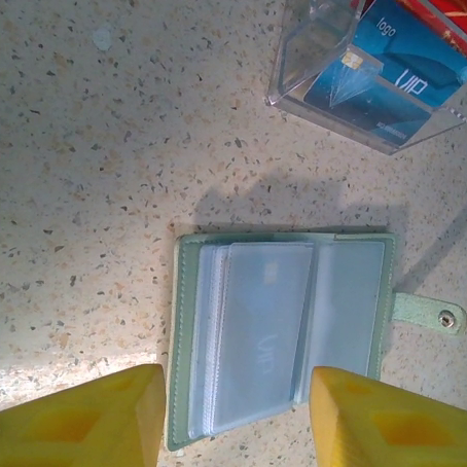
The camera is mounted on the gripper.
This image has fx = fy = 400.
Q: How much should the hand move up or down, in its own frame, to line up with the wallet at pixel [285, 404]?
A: down by 108 mm
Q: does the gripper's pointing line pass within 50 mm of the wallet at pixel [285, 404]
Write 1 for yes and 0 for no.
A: 0
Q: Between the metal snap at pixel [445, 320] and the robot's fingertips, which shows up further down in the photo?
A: the robot's fingertips
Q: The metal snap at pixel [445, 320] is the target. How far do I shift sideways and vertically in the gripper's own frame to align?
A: right by 133 mm, down by 88 mm
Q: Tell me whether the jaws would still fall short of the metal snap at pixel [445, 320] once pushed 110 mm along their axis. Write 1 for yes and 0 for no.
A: 1
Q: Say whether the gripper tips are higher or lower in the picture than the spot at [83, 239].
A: lower
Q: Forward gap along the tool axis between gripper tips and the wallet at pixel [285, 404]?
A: 88 mm
